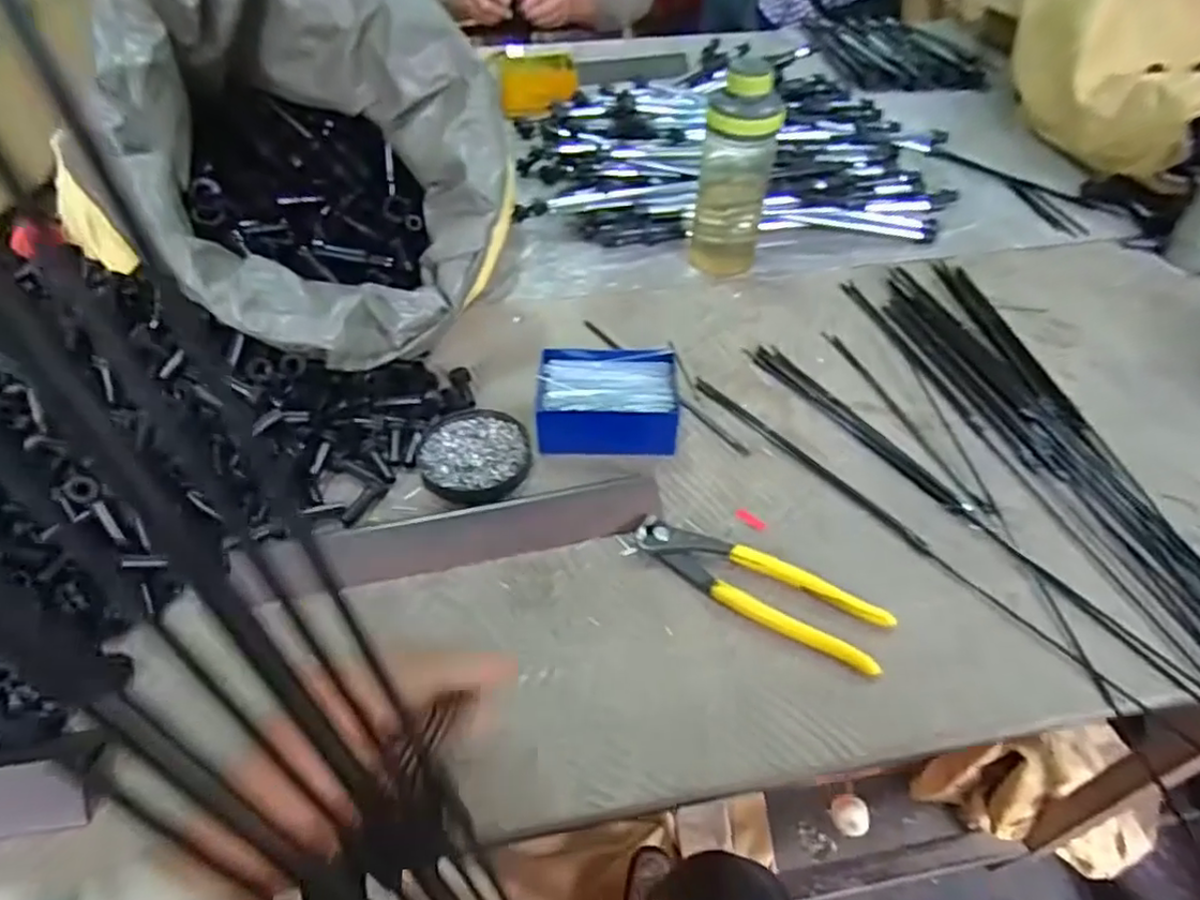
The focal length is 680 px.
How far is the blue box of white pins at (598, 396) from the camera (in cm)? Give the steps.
Opposite edges: (535, 402), (679, 402)
Actual size across the line of sight ≈ 11.5 cm
Apparent size = 679 - 535 = 144 px
Distance = focal length * actual size / apparent size = 680 * 11.5 / 144 = 54.3 cm
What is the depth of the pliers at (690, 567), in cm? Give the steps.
Opposite edges: (635, 543), (880, 667)
Actual size across the line of sight ≈ 17.6 cm
Apparent size = sqrt((880 - 635)^2 + (667 - 543)^2) = 275 px
Distance = focal length * actual size / apparent size = 680 * 17.6 / 275 = 43.5 cm
